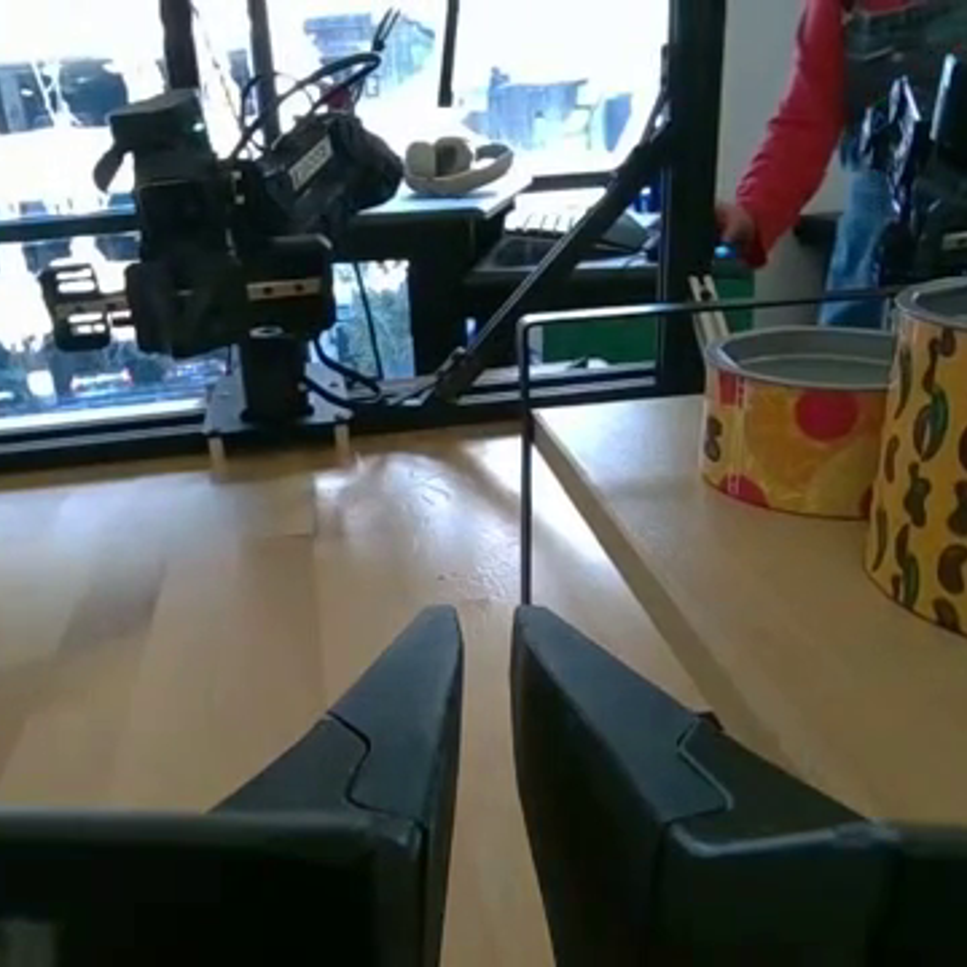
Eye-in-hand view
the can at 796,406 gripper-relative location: Right by 8.7 cm, then up by 0.2 cm, then forward by 11.2 cm.
